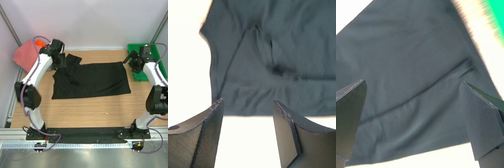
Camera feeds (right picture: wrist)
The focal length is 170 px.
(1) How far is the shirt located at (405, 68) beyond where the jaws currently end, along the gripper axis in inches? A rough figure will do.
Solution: about 5 in
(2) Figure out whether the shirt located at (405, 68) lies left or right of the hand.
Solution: left
